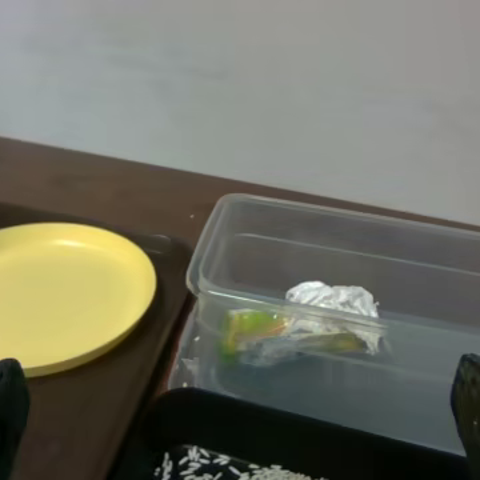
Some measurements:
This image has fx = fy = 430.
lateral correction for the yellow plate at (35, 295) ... left
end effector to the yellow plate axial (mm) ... 234
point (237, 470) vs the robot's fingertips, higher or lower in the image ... lower
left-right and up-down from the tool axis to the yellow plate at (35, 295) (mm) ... left by 164, down by 121
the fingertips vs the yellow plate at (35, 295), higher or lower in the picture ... lower
